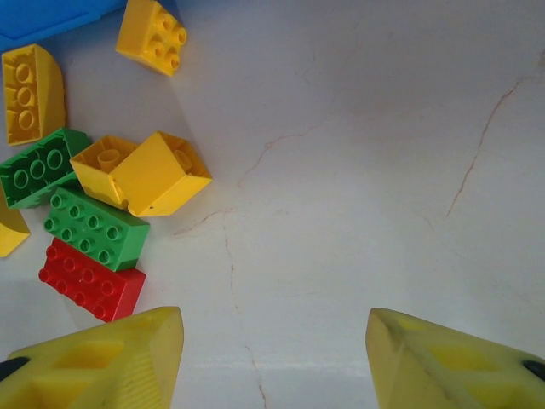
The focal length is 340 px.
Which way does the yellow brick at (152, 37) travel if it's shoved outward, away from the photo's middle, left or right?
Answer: left
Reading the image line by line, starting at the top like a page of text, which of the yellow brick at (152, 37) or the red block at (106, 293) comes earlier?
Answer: the yellow brick
